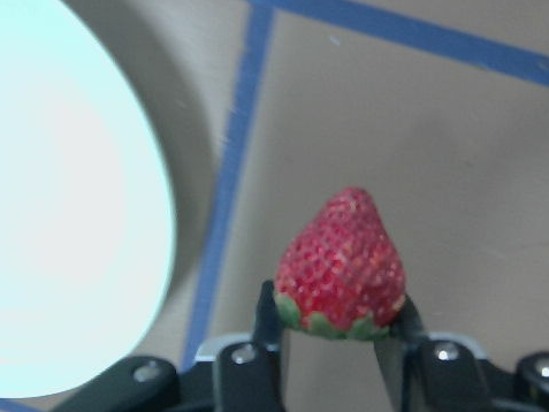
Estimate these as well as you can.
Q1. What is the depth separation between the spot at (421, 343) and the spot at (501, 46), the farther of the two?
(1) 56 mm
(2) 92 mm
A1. (1)

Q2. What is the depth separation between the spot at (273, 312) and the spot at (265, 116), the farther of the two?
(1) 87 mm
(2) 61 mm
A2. (2)

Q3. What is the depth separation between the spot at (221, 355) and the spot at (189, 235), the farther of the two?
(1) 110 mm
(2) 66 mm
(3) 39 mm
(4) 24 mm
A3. (1)

